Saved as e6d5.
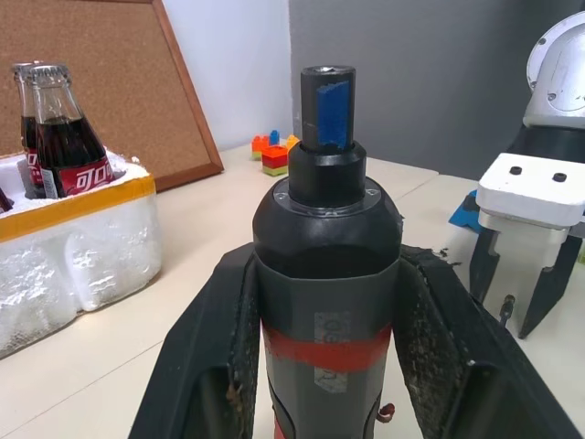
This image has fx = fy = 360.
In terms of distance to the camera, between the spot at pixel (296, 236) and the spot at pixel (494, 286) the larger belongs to the spot at pixel (494, 286).
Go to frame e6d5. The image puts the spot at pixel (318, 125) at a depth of 72 mm.
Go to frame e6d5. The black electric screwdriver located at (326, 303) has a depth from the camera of 75 mm.
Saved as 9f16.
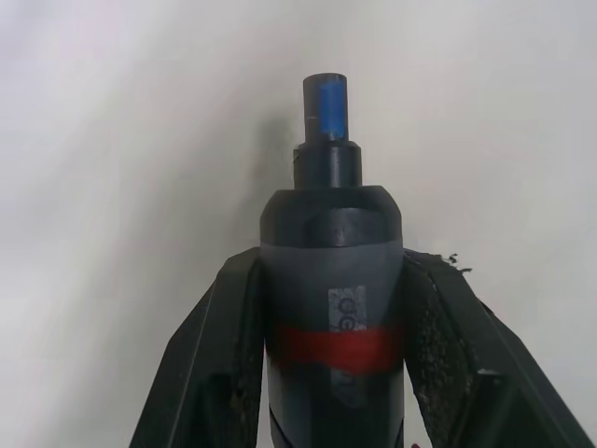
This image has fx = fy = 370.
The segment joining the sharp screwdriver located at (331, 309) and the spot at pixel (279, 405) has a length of 28 mm.
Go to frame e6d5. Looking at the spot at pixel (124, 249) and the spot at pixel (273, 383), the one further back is the spot at pixel (124, 249).
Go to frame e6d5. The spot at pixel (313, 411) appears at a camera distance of 92 mm.
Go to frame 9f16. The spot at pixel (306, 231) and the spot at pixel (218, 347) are 28 mm apart.
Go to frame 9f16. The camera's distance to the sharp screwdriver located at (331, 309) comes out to 75 mm.
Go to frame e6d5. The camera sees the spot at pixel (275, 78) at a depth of 811 mm.
